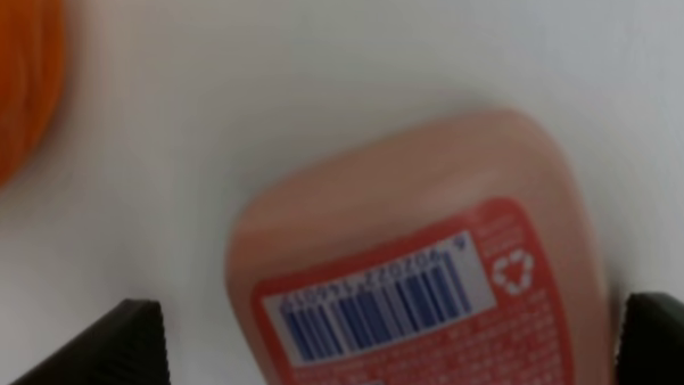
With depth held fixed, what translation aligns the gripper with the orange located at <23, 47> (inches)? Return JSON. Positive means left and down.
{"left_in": 2.2, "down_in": -1.9}
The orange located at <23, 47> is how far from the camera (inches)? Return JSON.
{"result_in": 4.2}
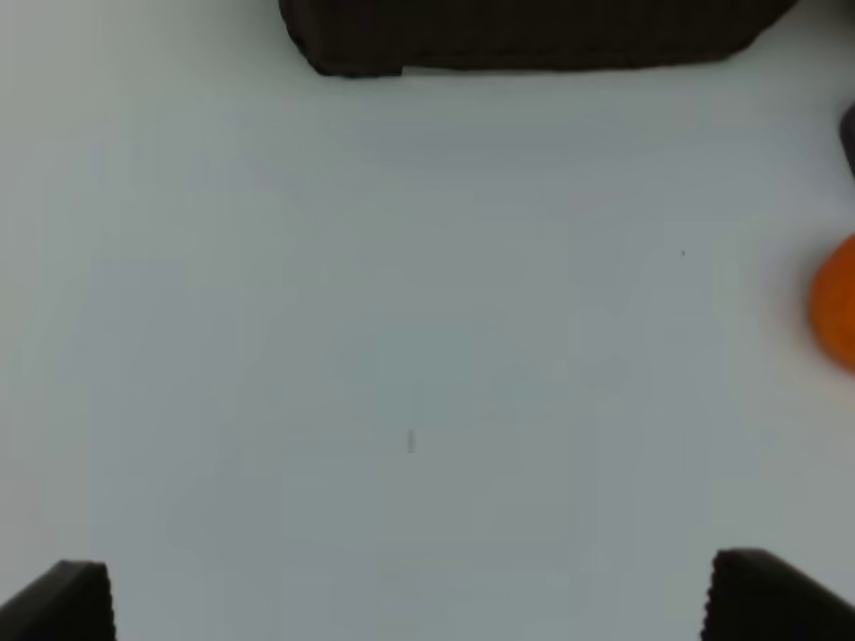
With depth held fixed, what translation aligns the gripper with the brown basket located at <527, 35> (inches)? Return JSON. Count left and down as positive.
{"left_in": -2.7, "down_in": -1.9}
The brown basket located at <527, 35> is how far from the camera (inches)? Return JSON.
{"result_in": 17.5}
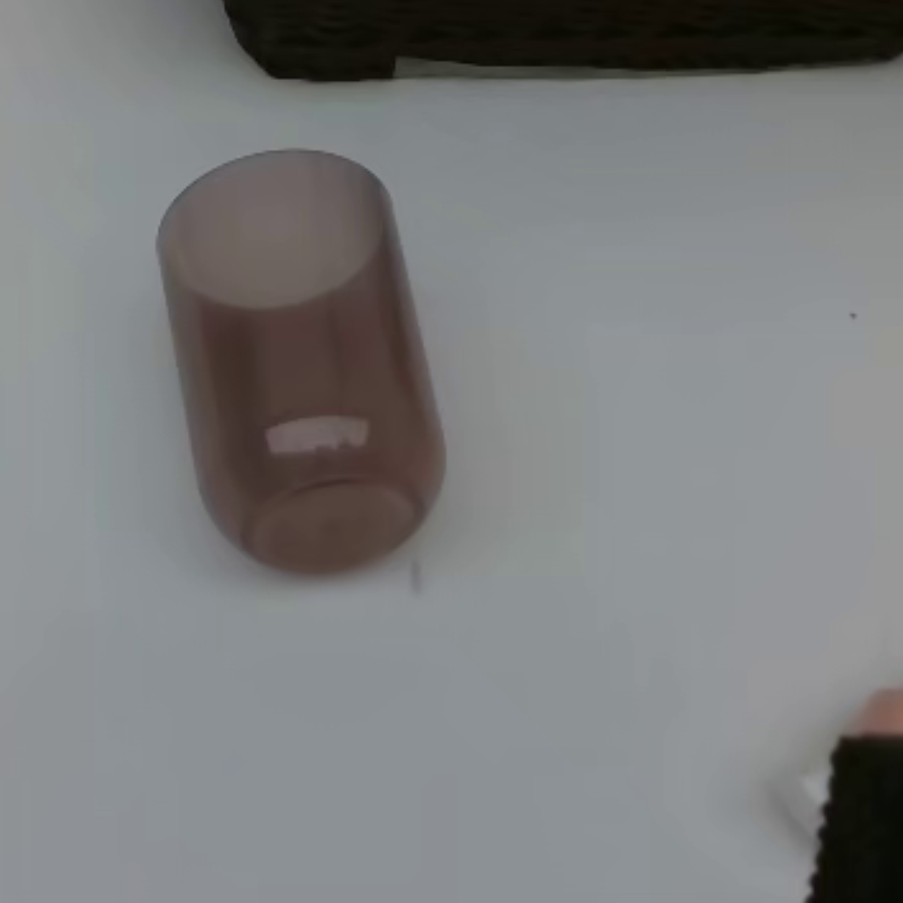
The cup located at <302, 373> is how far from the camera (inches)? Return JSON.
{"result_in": 15.6}
